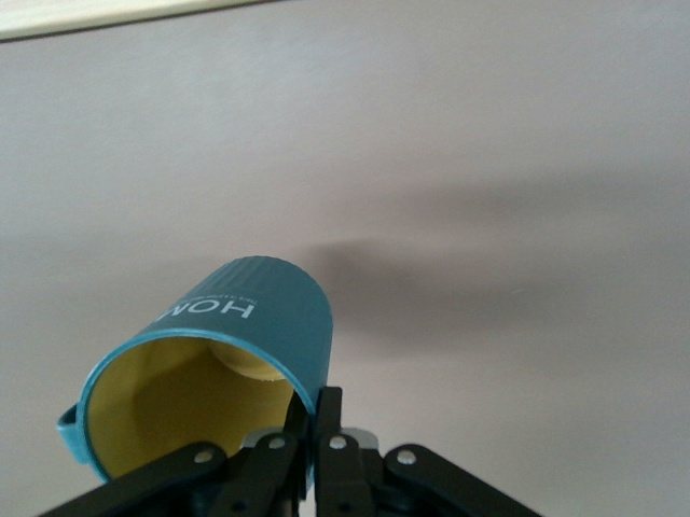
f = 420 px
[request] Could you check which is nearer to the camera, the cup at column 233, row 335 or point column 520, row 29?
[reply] cup at column 233, row 335
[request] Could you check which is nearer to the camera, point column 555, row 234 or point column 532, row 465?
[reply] point column 555, row 234
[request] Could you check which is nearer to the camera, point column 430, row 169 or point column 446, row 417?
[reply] point column 430, row 169
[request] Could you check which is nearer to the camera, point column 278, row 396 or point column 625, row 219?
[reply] point column 278, row 396
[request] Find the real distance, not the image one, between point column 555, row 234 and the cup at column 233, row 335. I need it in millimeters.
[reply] 262
